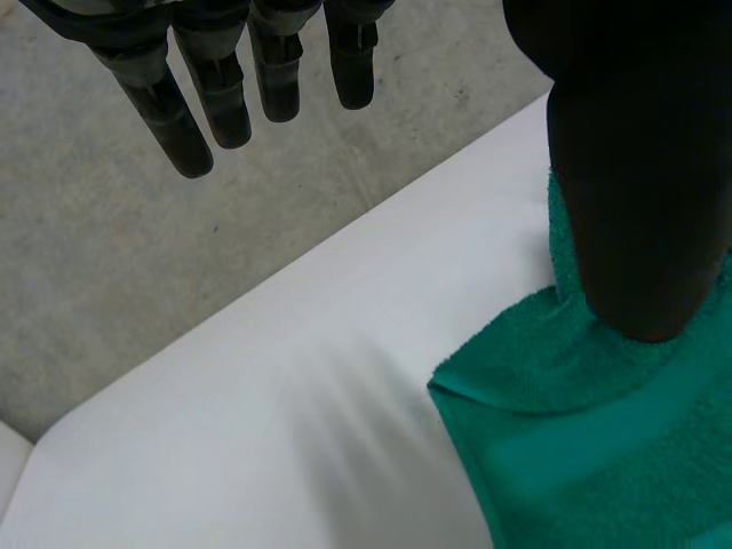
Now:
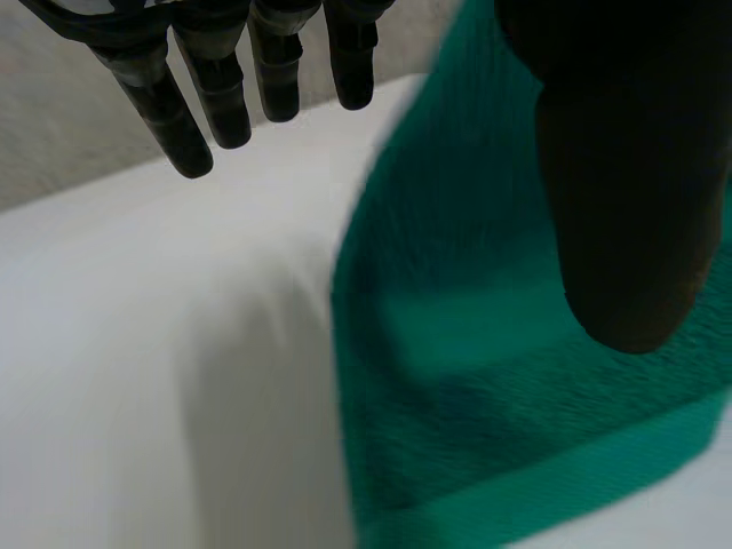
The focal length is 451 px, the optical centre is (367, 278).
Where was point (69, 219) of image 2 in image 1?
[207, 359]
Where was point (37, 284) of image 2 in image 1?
[206, 427]
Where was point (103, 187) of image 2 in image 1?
[223, 322]
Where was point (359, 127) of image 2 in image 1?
[424, 228]
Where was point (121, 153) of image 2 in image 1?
[230, 289]
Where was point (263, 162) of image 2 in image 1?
[352, 280]
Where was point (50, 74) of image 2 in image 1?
[171, 244]
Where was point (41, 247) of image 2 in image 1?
[195, 391]
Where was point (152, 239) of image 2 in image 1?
[284, 372]
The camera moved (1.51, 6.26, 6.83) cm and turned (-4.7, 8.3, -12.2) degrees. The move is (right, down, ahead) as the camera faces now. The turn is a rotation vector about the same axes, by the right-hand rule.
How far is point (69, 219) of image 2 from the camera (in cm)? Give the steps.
Same point in image 1: (207, 359)
Lens distortion: small
With the camera's turn undone = (207, 359) rotated by (4.7, -8.3, 12.2) degrees = (120, 281)
Shift in y = 281 - 219 = 62 px
Pixels from centre = 281 - 278 = 3 px
Depth = (focal length * move down - pixels from centre * move ahead) / shift = (451 * 6.26 - 3 * 6.83) / 62 = (2823.26 - 20.49) / 62 = 2802.77 / 62 = 45.2 cm
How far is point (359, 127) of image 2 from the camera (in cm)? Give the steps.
Same point in image 1: (424, 228)
Lens distortion: small
With the camera's turn undone = (424, 228) rotated by (4.7, -8.3, 12.2) degrees = (372, 197)
Shift in y = 197 - 127 = 70 px
Pixels from centre = 197 - 278 = -81 px
Depth = (focal length * move down - pixels from centre * move ahead) / shift = (451 * 6.26 - (-81) * 6.83) / 70 = (2823.26 - (-553.23)) / 70 = 3376.49 / 70 = 48.2 cm
